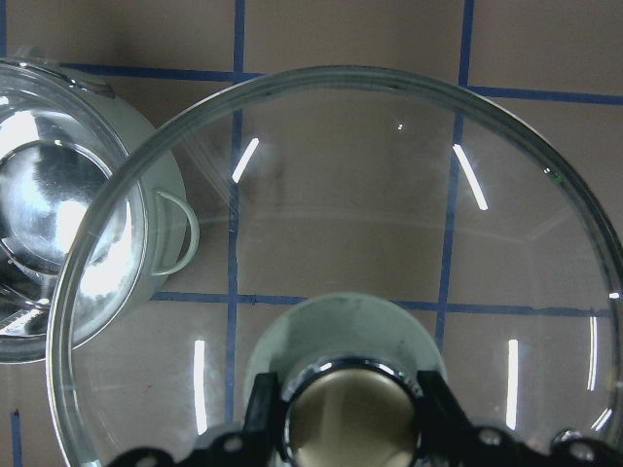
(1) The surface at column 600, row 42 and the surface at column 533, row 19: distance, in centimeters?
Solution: approximately 7.6 cm
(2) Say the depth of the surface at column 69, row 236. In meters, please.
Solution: approximately 0.457 m
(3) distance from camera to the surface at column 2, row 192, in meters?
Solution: approximately 0.444 m
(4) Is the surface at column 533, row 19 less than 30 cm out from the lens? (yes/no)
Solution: no
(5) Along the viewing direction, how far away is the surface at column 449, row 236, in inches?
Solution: approximately 19.7 in
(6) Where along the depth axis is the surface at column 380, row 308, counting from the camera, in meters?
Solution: approximately 0.159 m
